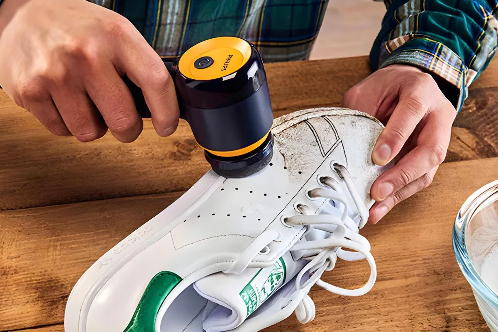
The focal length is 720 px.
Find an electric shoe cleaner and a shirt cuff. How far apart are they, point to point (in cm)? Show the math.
Electric shoe cleaner: pixel (222, 104), depth ≈ 48.6 cm
Shirt cuff: pixel (431, 64), depth ≈ 65.1 cm
Gap in the image plane ≈ 18.9 cm
Depth gap = 65.1 - 48.6 = 16.5 cm
Distance = √(gap in the image plane² + depth gap²) = √(18.9² + 16.5²) = 25.1 cm
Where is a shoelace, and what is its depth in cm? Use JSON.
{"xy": [321, 247], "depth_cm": 52.9}
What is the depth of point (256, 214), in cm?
53.7
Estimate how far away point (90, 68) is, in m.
0.499
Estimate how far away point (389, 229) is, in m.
0.596
